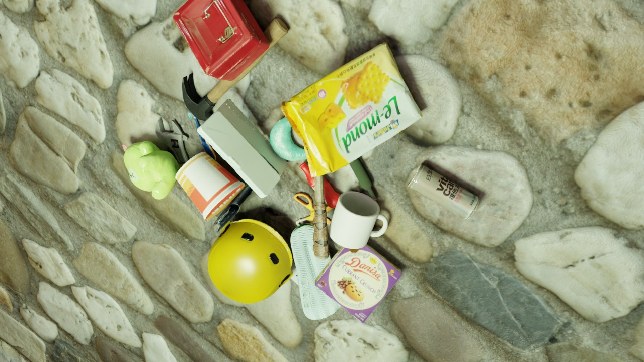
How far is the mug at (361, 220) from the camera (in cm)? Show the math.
Edges: (329, 224), (387, 224)
Physical span across the line of sight ≈ 12.6 cm
Span in the image = 387 - 329 = 58 px
Focal length ≈ 460 px
Distance = focal length * physical span / span in the image = 460 * 12.6 / 58 = 99.9 cm
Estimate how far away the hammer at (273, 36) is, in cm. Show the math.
Edges: (278, 17), (190, 113)
Physical span across the line of sight ≈ 27.7 cm
Span in the image = sqrt((278 - 190)^2 + (113 - 17)^2) = 130 px
Distance = focal length * physical span / span in the image = 460 * 27.7 / 130 = 98.0 cm
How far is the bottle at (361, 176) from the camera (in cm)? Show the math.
Edges: (356, 159), (376, 199)
Physical span across the line of sight ≈ 9.6 cm
Span in the image = sqrt((376 - 356)^2 + (199 - 159)^2) = 45 px
Distance = focal length * physical span / span in the image = 460 * 9.6 / 45 = 98.1 cm
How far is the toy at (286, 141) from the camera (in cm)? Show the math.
Edges: (280, 118), (303, 160)
Physical span across the line of sight ≈ 10.5 cm
Span in the image = sqrt((303 - 280)^2 + (160 - 118)^2) = 48 px
Distance = focal length * physical span / span in the image = 460 * 10.5 / 48 = 100.6 cm
